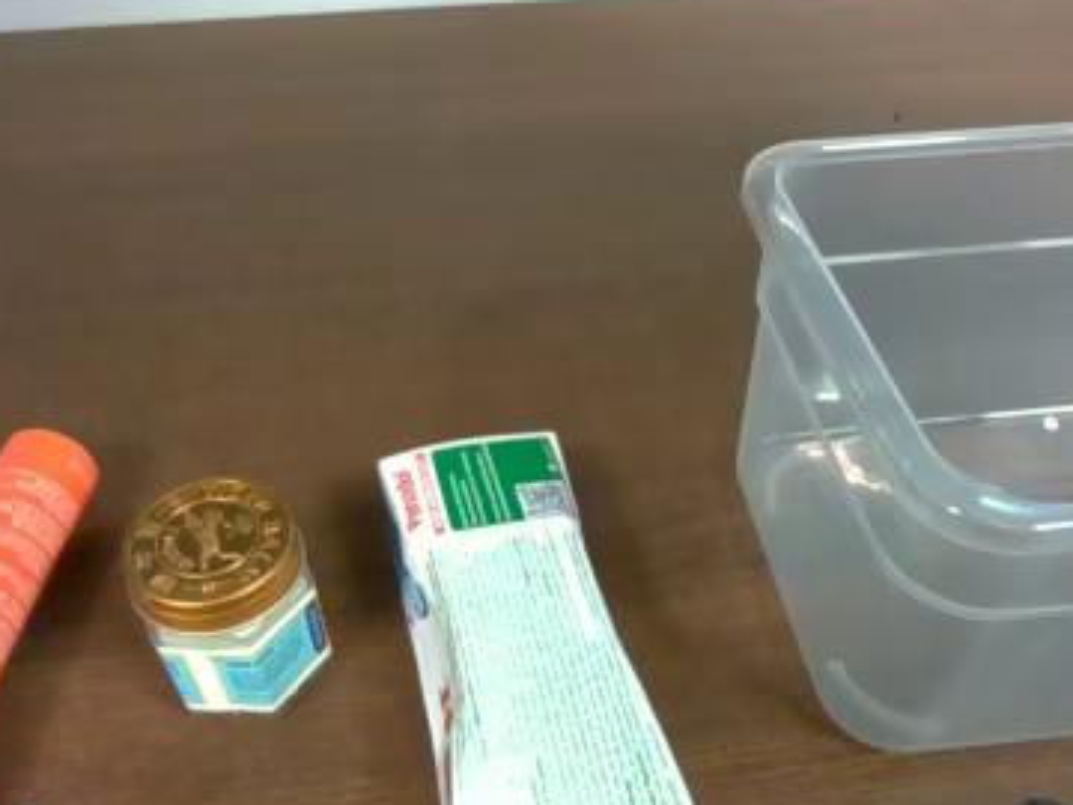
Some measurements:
Can I get the width of the jar?
A) 0.058 m
B) 0.024 m
C) 0.038 m
C)
How long would the jar be if I held it up to a ruler?
A) 0.039 m
B) 0.087 m
C) 0.058 m
C)
